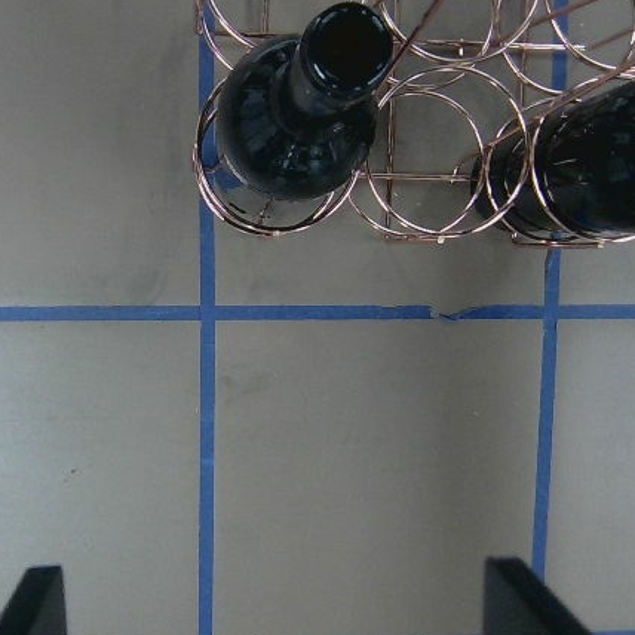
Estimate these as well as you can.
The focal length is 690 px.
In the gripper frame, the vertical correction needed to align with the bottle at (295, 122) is five inches up.
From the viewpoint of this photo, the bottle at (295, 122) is eleven inches away.
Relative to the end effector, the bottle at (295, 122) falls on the right.
